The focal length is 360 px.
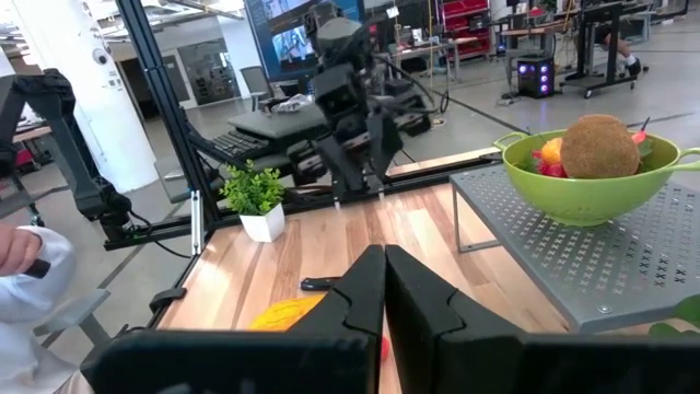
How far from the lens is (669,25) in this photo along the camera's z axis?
523.9 cm

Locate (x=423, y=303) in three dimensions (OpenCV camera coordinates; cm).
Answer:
(1.4, 2.0, 6.9)

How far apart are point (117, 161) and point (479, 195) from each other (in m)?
4.252

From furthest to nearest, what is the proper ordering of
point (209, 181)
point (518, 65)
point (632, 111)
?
point (518, 65), point (632, 111), point (209, 181)

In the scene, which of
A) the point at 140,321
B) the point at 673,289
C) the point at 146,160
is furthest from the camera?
the point at 146,160

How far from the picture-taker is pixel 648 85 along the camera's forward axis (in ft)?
12.816

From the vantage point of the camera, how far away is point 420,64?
483.2 centimetres

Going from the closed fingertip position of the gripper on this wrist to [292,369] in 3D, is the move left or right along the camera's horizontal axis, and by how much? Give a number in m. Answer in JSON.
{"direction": "left", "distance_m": 0.016}

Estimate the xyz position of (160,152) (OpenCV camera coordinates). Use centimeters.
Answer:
(-225.0, -54.0, 418.6)

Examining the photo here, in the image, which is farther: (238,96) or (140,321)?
(238,96)

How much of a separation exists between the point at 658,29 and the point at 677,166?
22.925 feet

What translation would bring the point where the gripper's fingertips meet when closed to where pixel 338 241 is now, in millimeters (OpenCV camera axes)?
(-35, 66, 593)

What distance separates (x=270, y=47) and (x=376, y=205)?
0.777 metres

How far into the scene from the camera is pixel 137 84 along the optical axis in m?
4.412

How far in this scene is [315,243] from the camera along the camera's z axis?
71.0 centimetres

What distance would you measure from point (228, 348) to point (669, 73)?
582.8 centimetres

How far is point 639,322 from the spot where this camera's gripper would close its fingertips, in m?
0.263

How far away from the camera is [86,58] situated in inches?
134.55

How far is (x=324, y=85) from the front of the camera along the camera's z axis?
0.413 meters

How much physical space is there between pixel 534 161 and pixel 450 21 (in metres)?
5.150

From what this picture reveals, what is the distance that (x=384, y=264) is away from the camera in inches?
3.58

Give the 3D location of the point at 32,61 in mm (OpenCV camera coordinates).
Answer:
(-3029, -1298, 3358)

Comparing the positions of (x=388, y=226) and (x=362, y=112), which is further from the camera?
(x=388, y=226)

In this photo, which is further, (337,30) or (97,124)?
(97,124)

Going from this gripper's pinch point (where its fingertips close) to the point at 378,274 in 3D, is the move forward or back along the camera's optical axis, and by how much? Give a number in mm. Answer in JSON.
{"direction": "back", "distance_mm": 26}

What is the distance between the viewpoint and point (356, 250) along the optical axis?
66.1cm

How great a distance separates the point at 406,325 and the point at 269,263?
2.051 ft
